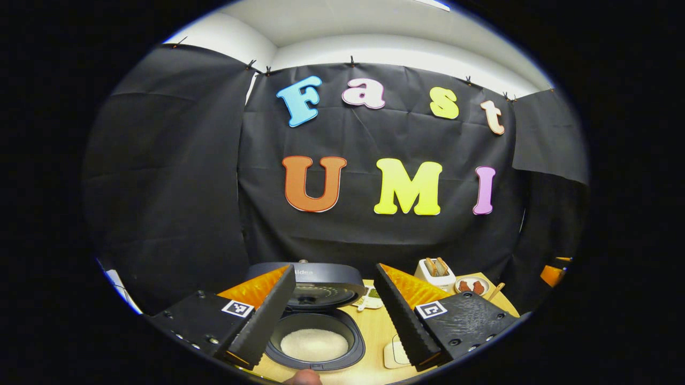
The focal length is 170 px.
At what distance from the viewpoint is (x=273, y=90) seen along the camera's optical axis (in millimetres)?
787

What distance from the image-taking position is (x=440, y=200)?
0.748 meters

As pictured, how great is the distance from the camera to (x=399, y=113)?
75.1cm

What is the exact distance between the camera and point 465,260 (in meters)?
0.663

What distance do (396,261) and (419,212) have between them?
0.993 ft

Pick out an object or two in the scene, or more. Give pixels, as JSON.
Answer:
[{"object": "dark round rice cooker", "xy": [315, 343]}]

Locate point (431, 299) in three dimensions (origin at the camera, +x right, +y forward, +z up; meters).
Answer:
(0.056, 0.075, -0.075)

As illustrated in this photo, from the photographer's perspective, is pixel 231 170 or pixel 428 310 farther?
pixel 231 170

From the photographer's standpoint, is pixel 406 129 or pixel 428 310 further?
pixel 406 129

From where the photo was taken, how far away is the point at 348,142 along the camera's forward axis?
0.792m

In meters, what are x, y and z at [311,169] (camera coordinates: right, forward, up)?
(-0.145, 0.815, 0.134)

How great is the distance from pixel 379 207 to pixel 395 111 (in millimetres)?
561

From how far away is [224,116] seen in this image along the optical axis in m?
0.634

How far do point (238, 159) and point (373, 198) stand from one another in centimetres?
75.1

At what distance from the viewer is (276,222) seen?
32.25 inches

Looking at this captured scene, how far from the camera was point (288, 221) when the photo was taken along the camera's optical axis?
819 millimetres

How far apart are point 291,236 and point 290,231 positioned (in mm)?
32
